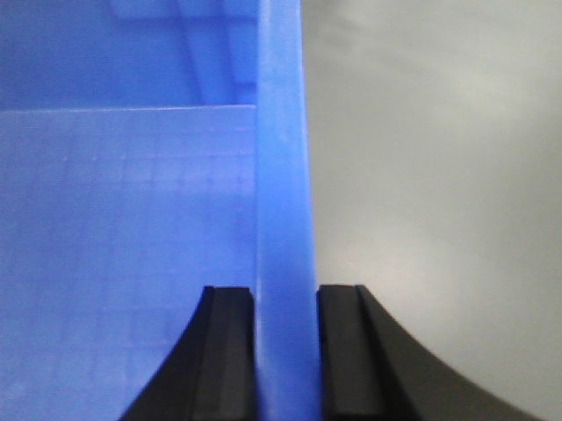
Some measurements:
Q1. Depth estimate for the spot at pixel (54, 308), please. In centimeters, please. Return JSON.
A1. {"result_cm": 26.3}

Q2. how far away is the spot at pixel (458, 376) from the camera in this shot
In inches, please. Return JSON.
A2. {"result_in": 2.9}

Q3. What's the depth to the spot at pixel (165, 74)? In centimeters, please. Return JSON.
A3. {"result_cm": 29.1}

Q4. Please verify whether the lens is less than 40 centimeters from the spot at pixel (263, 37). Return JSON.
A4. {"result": true}

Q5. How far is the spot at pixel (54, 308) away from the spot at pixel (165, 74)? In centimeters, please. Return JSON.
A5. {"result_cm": 16.3}

